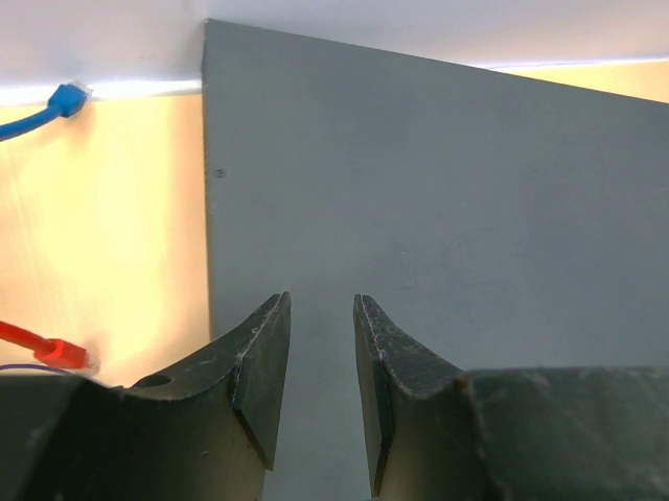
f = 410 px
3D dist the spot at pixel (448, 336) to the spot at pixel (266, 478) ... 16 cm
depth reading for the spot at pixel (254, 198) ... 21 cm
the spot at pixel (211, 106) distance from viewpoint ... 22 cm
the spot at pixel (259, 228)–the spot at pixel (342, 69) distance ... 12 cm
deeper object, the spot at pixel (342, 69) vs the spot at pixel (163, 351) ... The spot at pixel (342, 69)
